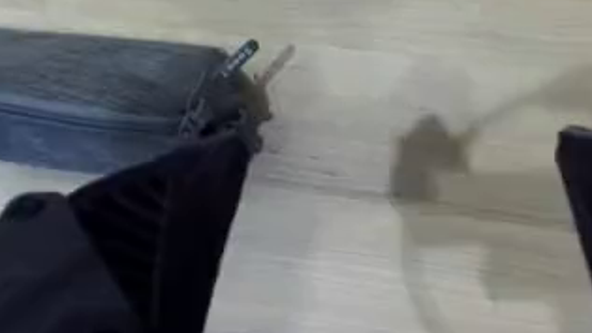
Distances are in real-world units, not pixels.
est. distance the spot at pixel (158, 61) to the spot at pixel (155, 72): 0.014 m
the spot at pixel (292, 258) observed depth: 0.433 m
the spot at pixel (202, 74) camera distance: 0.393 m
